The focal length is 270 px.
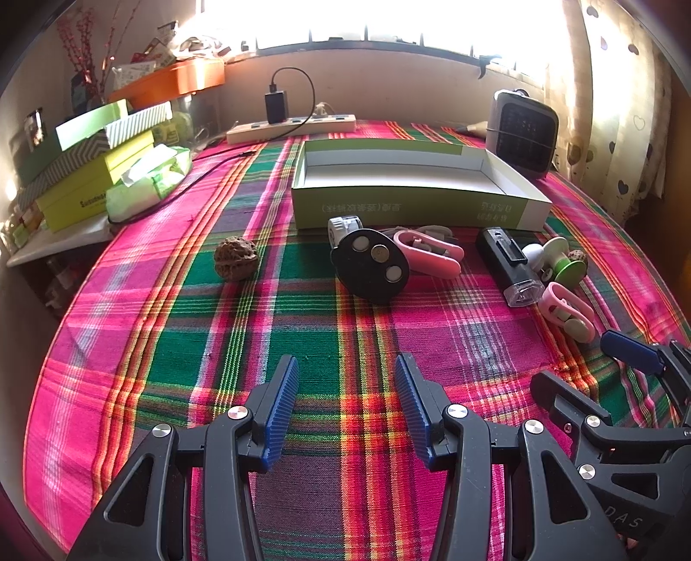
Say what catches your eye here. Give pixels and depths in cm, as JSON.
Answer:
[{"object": "walnut", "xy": [235, 258], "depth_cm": 15.5}, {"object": "charger", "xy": [276, 107], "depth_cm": 41.1}, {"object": "tissue pack", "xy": [146, 177], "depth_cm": 23.5}, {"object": "pink clip", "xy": [427, 253], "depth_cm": 16.0}, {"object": "black bike light", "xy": [510, 269], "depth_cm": 15.1}]

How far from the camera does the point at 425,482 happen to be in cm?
8.8

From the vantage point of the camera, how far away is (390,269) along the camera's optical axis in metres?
0.156

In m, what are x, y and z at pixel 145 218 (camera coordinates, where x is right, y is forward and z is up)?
(-0.243, 0.248, 0.092)

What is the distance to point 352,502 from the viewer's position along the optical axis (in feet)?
0.276

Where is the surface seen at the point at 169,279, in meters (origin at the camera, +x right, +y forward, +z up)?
(-0.136, 0.174, 0.011)

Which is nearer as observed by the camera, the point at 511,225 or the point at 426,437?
the point at 426,437

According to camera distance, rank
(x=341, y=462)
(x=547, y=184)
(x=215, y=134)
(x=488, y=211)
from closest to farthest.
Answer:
(x=341, y=462), (x=488, y=211), (x=547, y=184), (x=215, y=134)

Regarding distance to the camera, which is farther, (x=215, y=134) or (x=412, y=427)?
(x=215, y=134)

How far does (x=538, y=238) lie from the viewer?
0.209 m

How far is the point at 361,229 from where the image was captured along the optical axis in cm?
16.0

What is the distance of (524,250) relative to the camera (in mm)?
166

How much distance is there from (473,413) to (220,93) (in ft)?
2.574

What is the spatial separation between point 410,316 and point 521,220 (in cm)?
16.3

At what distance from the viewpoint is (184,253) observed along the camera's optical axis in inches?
7.64

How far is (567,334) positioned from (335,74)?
0.700 metres

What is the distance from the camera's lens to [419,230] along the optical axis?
0.603ft

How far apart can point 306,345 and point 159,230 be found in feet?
0.710
